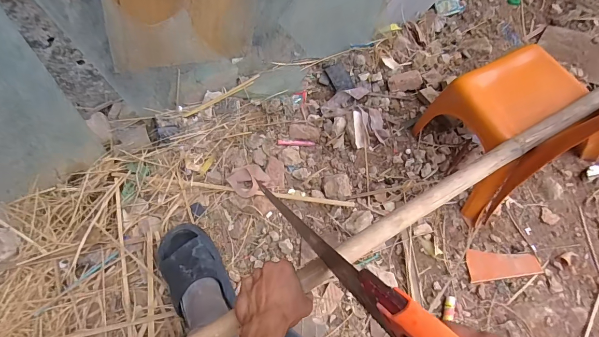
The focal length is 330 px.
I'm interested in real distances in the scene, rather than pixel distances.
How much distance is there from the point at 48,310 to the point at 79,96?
53.8 centimetres

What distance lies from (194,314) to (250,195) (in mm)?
288

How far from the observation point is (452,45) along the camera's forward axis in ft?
3.301

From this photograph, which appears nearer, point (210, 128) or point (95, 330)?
point (95, 330)

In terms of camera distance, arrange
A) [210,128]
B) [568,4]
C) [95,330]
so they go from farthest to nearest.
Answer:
[568,4] > [210,128] > [95,330]

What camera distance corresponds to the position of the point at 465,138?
83.9 centimetres

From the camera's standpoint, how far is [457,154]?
2.700 feet

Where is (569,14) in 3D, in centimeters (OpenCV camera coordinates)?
(83.3, -47.4, 100.4)

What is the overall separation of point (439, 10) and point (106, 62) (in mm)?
1009

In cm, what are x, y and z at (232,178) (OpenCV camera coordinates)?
(-16.3, 2.3, 78.9)

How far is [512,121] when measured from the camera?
65.3 cm

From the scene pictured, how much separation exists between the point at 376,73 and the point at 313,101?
207 mm

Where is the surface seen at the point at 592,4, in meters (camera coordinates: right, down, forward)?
(0.908, -0.507, 1.008)

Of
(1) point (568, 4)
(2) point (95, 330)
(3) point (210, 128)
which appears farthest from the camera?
(1) point (568, 4)

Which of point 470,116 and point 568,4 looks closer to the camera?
point 470,116

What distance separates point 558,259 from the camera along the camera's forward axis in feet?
2.332

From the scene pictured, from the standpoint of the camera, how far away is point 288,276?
47.0cm

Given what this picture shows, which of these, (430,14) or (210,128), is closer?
(210,128)

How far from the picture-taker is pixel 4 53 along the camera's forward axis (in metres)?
0.627

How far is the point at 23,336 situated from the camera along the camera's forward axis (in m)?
0.626

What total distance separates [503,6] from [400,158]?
687mm

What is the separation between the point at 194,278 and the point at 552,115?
76.9cm

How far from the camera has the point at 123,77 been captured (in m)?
0.835
